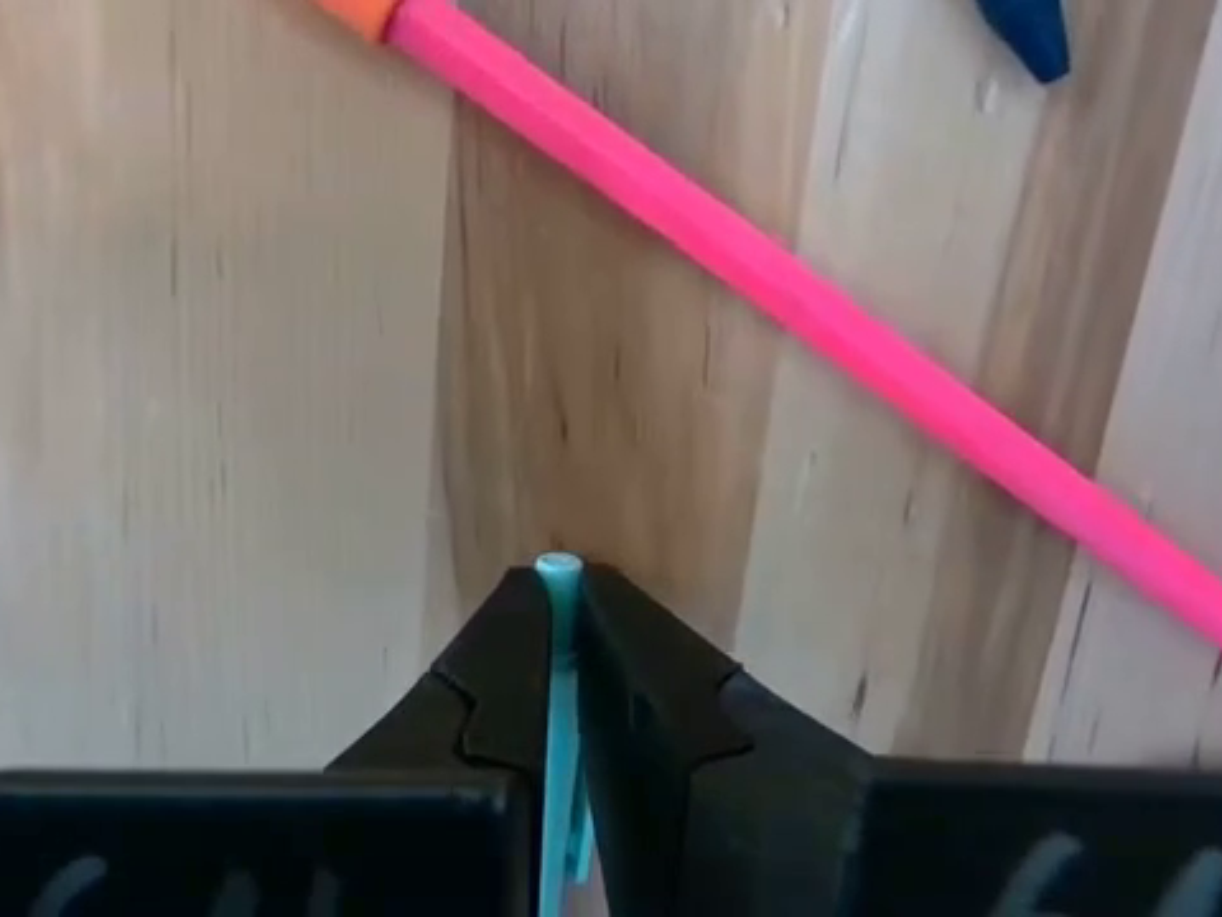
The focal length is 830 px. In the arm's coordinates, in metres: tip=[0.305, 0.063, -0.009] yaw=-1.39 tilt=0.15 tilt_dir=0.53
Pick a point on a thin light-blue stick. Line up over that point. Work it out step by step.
Thin light-blue stick: at (558, 592)
Going straight down, the gripper lands at: (567, 599)
Gap right in the image ≈ -0.001 m
Gap up in the image ≈ 0.005 m
Image right, in the arm's axes = (cos(yaw), sin(yaw)) = (cos(-1.39), sin(-1.39)) = (0.180, -0.984)
Image up, in the arm's axes = (-sin(yaw), cos(yaw)) = (0.984, 0.180)
Move = gap right × image right + gap up × image up = -0.001 × (0.180, -0.984) + 0.005 × (0.984, 0.180) = (0.005, 0.002) m
New position = tip + move = (0.305, 0.063) + (0.005, 0.002) = (0.310, 0.065) m
Distance to move = √(0.005² + 0.002²) = 0.005 m
Lined up before moving (within 0.02 m)? 0.005 < 0.02, so yes
